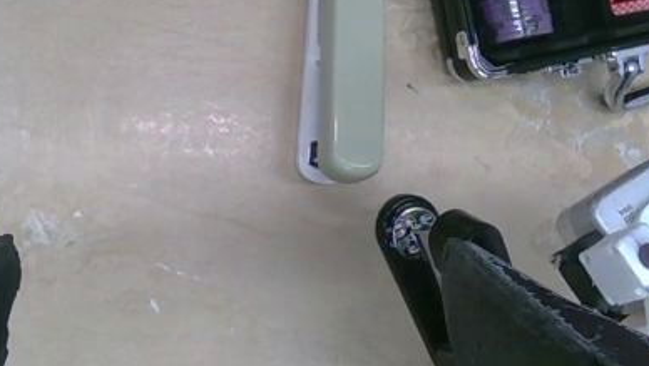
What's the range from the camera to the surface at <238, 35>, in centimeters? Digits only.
36.4
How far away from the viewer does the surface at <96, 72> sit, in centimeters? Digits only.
33.9
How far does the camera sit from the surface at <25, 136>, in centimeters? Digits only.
32.9
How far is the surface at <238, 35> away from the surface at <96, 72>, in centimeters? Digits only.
7.4
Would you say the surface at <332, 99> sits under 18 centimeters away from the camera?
Nope.
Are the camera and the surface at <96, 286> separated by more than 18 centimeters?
Yep.
